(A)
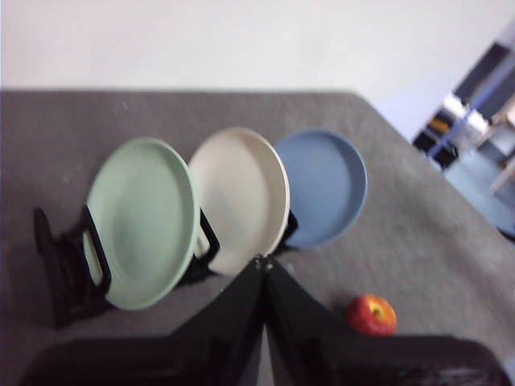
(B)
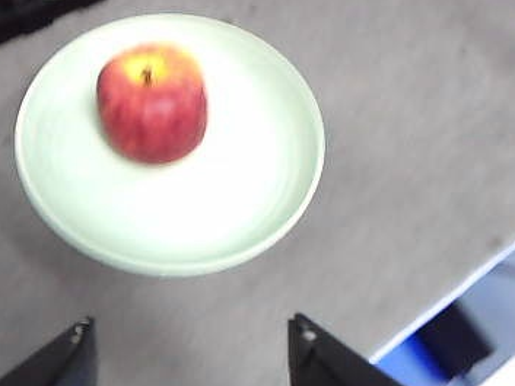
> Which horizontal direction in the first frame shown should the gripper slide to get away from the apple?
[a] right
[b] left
b
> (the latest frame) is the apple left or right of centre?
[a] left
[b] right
a
